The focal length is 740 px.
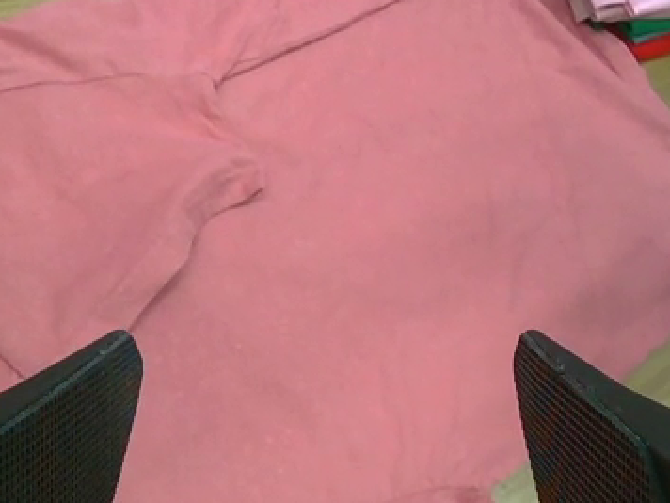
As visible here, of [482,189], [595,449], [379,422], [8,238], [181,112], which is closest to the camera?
[595,449]

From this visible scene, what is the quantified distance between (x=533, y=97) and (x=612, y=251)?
0.452 ft

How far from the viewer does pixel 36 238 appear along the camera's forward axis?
0.406 m

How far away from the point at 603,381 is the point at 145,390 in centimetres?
32.0

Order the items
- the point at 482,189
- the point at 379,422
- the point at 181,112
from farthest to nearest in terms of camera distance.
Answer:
the point at 482,189, the point at 181,112, the point at 379,422

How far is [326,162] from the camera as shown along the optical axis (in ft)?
1.614

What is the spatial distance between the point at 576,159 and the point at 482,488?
0.896 feet

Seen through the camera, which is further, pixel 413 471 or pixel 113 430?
pixel 413 471

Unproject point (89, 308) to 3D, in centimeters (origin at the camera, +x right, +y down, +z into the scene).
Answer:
(-13.1, 3.0, 39.5)

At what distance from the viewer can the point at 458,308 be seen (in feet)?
1.569

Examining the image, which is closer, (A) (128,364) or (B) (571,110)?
(A) (128,364)

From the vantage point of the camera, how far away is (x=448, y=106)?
1.803 ft

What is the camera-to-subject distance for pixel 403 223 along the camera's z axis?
1.614 ft

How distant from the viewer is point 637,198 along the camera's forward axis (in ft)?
1.881

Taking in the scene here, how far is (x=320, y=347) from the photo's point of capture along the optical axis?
436 millimetres

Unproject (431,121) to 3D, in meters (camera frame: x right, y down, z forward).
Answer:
(0.071, -0.095, 0.538)

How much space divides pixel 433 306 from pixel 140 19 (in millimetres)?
270

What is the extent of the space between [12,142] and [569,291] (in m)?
0.372

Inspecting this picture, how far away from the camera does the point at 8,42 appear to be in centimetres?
44.9

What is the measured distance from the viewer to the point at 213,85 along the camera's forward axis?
1.584 ft

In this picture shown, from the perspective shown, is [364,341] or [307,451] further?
[364,341]

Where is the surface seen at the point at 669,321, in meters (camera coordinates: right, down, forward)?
(0.245, 0.051, 0.533)

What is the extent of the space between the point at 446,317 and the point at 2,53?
317 mm
